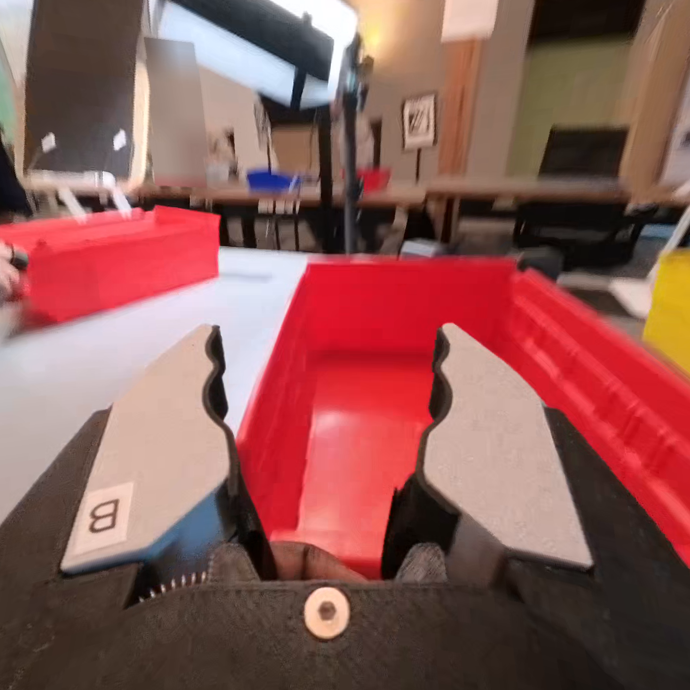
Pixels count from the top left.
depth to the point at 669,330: 41cm
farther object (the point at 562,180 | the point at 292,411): the point at 562,180
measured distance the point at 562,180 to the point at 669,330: 184cm
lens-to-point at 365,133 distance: 246cm
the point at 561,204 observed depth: 174cm
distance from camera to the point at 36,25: 75cm
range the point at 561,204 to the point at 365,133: 132cm
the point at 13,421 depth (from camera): 32cm
